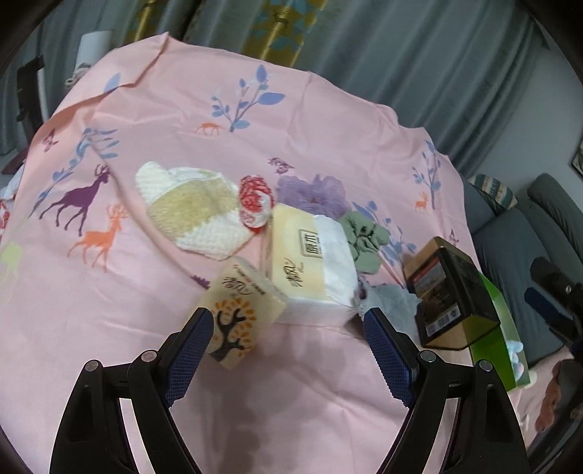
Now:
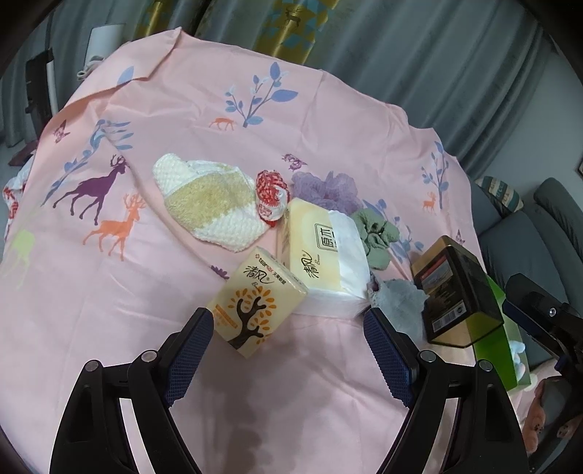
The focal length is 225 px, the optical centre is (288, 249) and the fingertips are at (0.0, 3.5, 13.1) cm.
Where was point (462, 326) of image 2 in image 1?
[457, 329]
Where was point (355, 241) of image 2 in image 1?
[341, 246]
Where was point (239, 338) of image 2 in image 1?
[220, 350]
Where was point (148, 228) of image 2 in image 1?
[130, 238]
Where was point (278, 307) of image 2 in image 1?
[258, 319]
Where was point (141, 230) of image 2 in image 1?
[123, 241]
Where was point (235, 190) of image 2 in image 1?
[217, 197]
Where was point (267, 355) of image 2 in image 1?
[251, 366]
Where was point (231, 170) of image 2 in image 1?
[214, 177]
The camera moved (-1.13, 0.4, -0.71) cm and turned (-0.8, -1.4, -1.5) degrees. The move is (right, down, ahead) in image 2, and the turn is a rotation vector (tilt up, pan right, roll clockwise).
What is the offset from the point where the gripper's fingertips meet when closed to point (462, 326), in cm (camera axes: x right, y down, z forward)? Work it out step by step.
Same point in image 1: (457, 329)
Lens distortion: too large to triangulate
Depth ≈ 21.8 cm
Right of the camera ≈ 22.9 cm
Down from the camera ≈ 10.2 cm
Offset = (right, down, depth) - fingertips = (22.9, 10.2, 21.8) - (0.0, 3.5, 13.1) = (22.9, 6.7, 8.7) cm
Between the fingers? no
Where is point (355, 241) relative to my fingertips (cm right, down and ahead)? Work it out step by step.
Same point in image 1: (341, 246)
Lens distortion: small
Without the rotation = (341, 246) rotated by (0.8, 1.4, 1.5) degrees = (347, 244)
Disparity in x = 347 - 355 = -8 px, too small to triangulate
Depth ≈ 24.3 cm
Right of the camera ≈ 7.4 cm
Down from the camera ≈ -0.8 cm
Offset = (right, down, depth) - fingertips = (7.4, -0.8, 24.3) - (0.0, 3.5, 13.1) = (7.4, -4.3, 11.2) cm
Between the fingers? no
